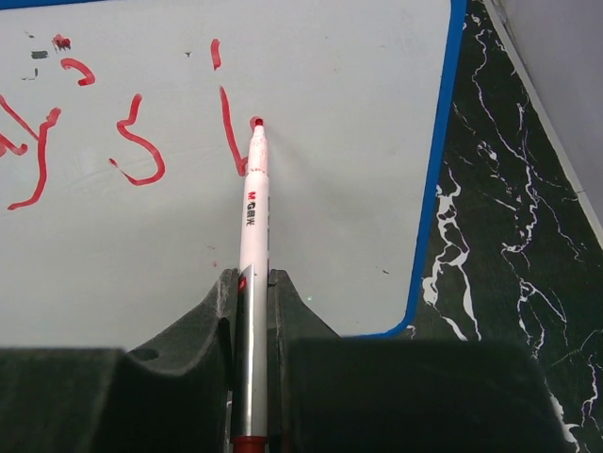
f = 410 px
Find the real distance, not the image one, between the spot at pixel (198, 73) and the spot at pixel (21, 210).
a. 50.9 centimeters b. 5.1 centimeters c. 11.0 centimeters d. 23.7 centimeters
c
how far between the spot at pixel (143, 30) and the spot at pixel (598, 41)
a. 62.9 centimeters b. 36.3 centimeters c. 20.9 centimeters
b
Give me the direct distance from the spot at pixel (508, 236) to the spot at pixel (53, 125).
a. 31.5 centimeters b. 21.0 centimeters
a
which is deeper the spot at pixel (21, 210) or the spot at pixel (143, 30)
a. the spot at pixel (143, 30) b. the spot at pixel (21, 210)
b
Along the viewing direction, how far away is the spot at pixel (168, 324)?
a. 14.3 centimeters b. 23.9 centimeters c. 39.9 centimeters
b
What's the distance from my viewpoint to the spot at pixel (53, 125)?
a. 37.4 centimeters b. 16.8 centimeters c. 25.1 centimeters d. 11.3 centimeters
b
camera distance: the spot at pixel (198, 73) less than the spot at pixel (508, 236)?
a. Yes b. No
a
